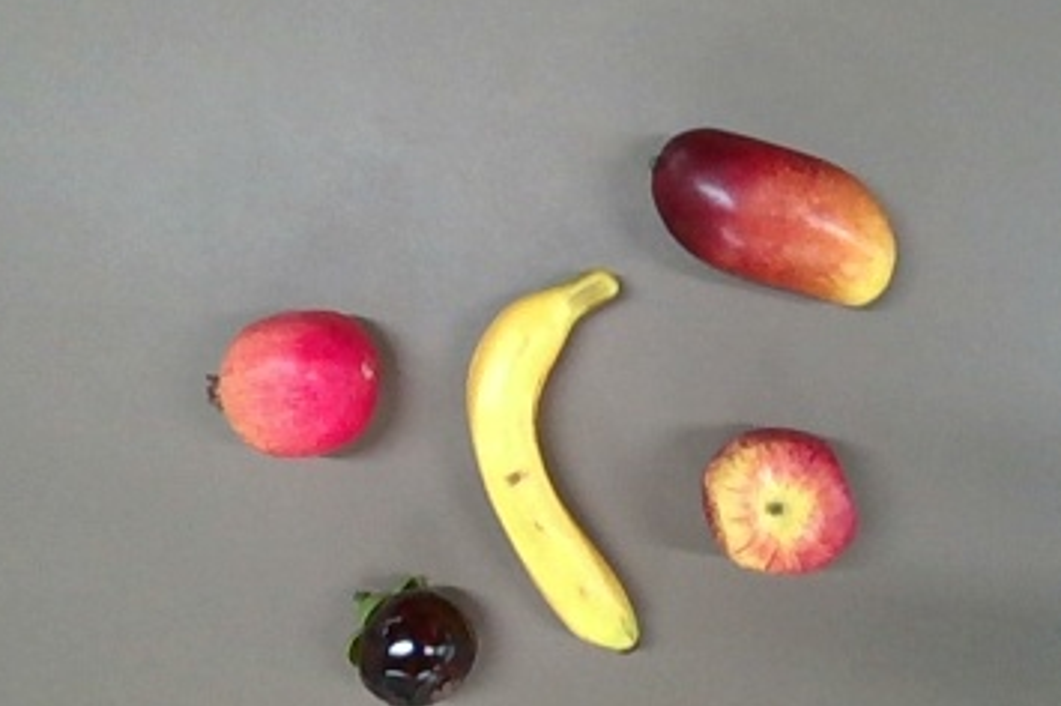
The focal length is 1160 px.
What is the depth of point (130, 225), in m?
0.630
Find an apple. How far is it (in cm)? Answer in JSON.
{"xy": [778, 510], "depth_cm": 52.8}
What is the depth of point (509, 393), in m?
0.566
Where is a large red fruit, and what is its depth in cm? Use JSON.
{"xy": [294, 384], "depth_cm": 55.2}
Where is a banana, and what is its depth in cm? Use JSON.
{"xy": [515, 360], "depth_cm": 56.5}
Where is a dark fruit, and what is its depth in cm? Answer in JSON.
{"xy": [413, 647], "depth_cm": 57.3}
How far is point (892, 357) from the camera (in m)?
0.578
